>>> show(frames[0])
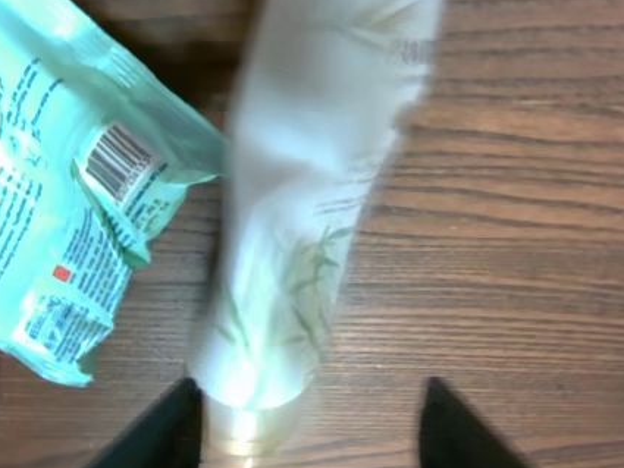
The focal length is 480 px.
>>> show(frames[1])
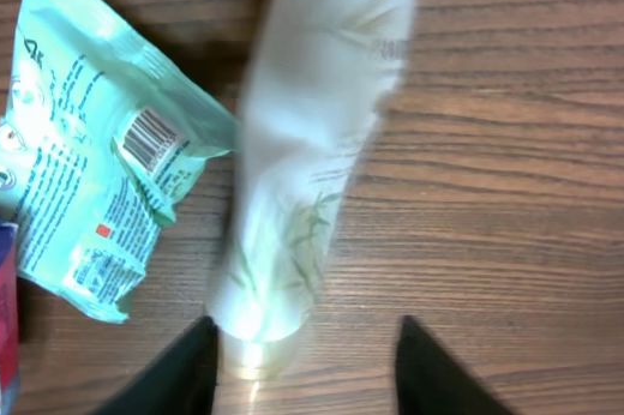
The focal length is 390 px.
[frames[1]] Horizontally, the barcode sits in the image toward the left.
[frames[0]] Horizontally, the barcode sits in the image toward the left.
